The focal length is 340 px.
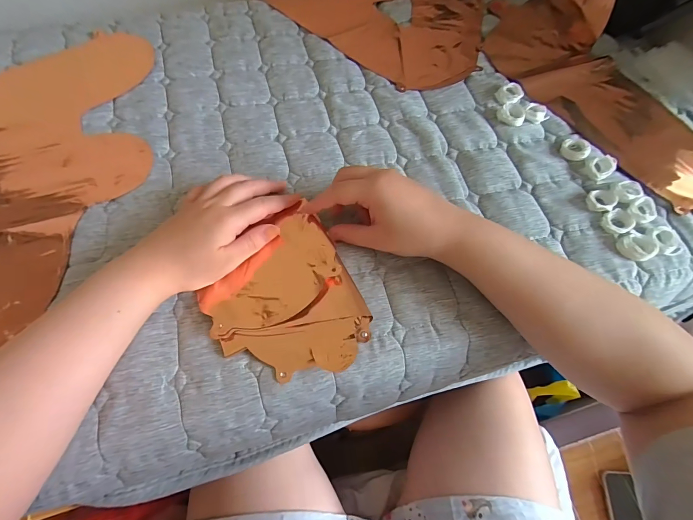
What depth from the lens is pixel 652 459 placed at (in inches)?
10.14

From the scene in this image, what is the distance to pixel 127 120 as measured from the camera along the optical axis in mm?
420

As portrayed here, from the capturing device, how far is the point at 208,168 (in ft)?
1.294

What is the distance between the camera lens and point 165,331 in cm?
31.2

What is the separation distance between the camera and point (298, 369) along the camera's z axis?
0.302 meters

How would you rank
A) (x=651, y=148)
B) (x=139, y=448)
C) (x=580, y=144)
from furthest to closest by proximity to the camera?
1. (x=651, y=148)
2. (x=580, y=144)
3. (x=139, y=448)

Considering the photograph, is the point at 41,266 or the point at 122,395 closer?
the point at 122,395

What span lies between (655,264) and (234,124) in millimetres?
487

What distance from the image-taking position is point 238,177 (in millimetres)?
357

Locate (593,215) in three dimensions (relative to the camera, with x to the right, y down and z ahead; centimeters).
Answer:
(26.7, -4.8, 37.4)

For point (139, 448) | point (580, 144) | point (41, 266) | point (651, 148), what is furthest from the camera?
point (651, 148)

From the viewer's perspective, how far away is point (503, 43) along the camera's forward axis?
0.508 metres

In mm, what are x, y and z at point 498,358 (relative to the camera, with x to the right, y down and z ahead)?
(152, 99, 345)

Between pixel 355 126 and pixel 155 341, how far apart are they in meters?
0.324

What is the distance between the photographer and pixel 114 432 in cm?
27.8

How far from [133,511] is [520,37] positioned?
86.2 cm

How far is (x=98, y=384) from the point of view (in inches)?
10.89

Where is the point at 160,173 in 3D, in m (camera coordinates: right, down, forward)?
(-0.211, -0.099, 0.388)

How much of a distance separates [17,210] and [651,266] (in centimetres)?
66.1

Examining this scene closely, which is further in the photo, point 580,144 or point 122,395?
point 580,144

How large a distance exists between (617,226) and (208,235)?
0.420 metres

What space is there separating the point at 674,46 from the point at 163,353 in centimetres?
71.2

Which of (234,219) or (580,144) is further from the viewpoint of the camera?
(580,144)
